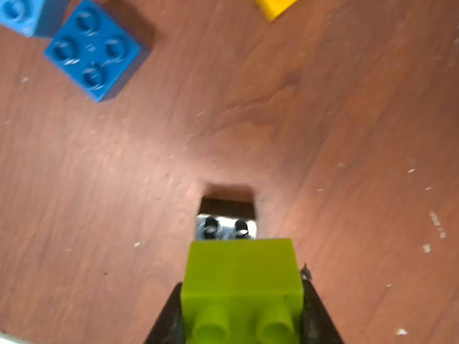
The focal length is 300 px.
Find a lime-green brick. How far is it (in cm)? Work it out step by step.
Pixel: (241, 289)
Edges: (183, 316), (301, 313)
Size in pixels = sqrt((301 - 183)**2 + (316 - 313)**2) = 118 px
Physical size ~ 3.0 cm
Distance = focal length * physical size / size in pixels = 300 * 3.0 / 118 = 7.6 cm
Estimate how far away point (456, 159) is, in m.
0.17
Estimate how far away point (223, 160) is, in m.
0.17
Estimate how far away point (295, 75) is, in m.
0.16
